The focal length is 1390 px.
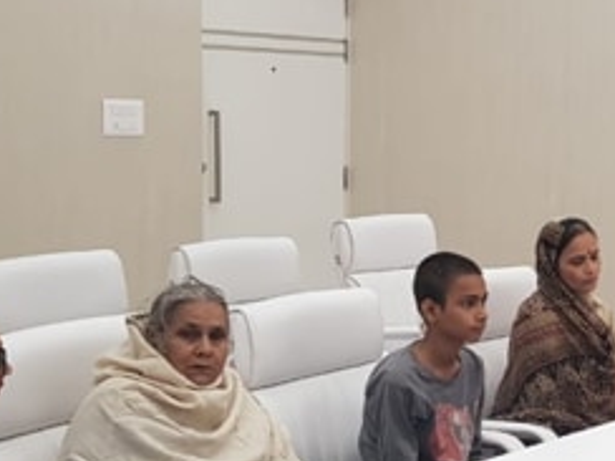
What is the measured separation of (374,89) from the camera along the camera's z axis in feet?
23.6

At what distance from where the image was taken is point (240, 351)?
3.33 m

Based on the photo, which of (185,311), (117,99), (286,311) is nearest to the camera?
(185,311)

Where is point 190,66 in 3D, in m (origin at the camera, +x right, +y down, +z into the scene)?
(-0.51, -0.72, 6.31)

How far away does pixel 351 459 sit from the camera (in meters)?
3.55

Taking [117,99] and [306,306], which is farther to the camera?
[117,99]

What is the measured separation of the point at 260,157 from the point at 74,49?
1230mm

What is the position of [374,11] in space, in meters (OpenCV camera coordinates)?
(0.34, -1.11, 7.16)

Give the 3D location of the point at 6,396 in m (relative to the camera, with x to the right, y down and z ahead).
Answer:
(-0.60, 0.34, 2.88)

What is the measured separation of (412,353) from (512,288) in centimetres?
99

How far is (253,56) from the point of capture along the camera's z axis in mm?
6722

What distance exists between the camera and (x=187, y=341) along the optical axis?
290 cm

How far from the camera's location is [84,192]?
5960mm

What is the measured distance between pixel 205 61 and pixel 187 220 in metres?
0.74

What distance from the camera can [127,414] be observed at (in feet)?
9.16

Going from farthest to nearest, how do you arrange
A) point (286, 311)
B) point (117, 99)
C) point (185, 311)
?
point (117, 99)
point (286, 311)
point (185, 311)

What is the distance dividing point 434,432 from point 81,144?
3.10m

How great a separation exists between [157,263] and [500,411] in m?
2.75

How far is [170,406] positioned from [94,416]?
15 centimetres

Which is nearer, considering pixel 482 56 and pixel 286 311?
pixel 286 311

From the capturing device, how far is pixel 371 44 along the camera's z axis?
718cm

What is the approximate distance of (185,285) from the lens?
298 cm

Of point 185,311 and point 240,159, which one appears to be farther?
point 240,159
